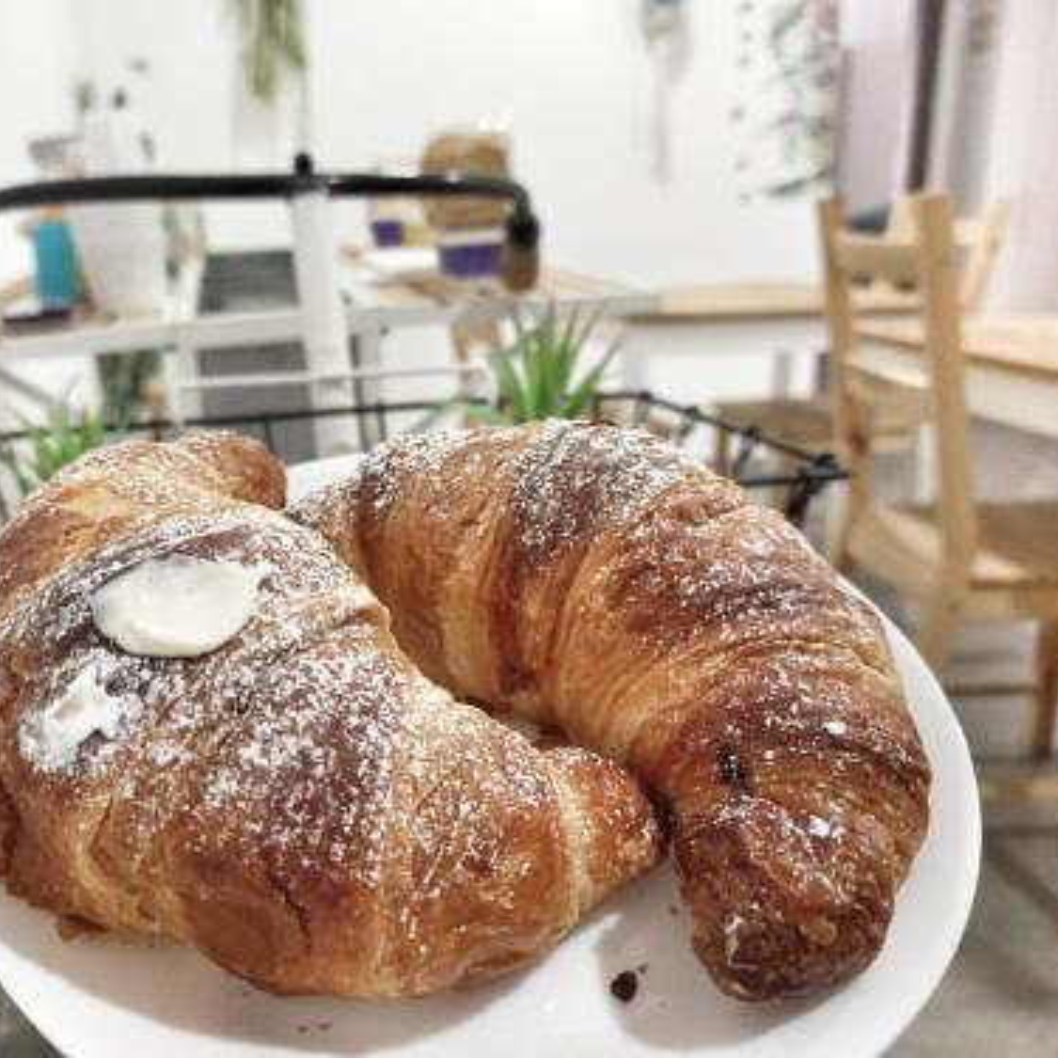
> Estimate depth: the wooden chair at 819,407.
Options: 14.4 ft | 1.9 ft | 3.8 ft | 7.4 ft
7.4 ft
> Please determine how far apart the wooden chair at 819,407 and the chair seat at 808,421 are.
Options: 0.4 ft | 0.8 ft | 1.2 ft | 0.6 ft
0.4 ft
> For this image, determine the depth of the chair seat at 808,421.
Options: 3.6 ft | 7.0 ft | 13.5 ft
7.0 ft
